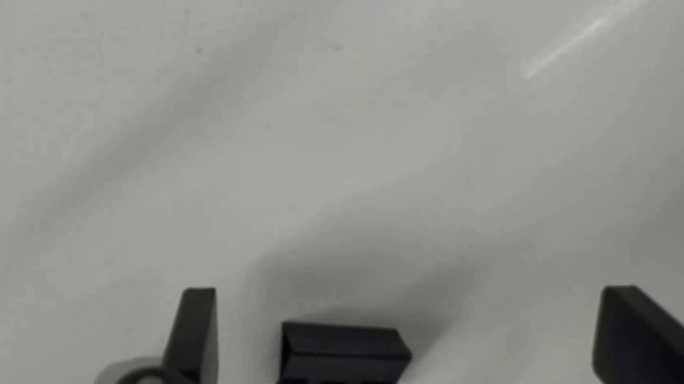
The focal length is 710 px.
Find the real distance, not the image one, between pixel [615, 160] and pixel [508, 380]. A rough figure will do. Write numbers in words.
Seven centimetres.
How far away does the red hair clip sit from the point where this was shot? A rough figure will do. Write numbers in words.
Red hair clip not visible.
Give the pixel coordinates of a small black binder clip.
[341, 360]
